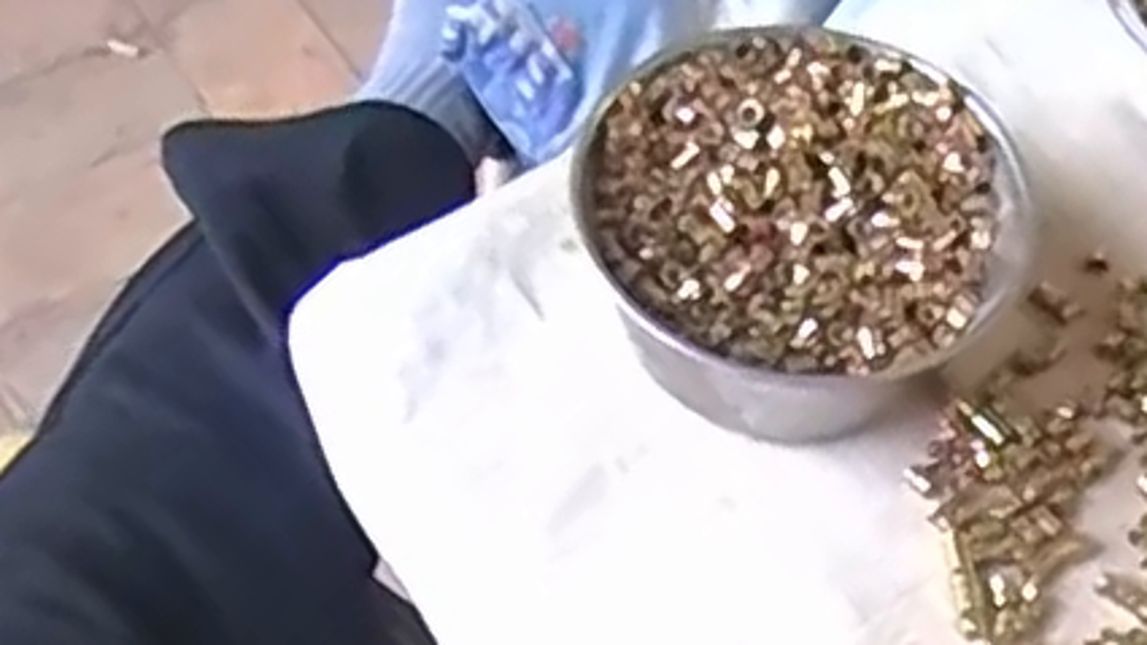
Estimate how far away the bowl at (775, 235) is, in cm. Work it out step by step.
Edge pixels: (577, 235), (1035, 235)
True size: about 16.9 cm
Size in pixels = 1035 - 577 = 458 px
Focal length: about 1530 px
Depth = focal length * true size / size in pixels = 1530 * 16.9 / 458 = 56.5 cm
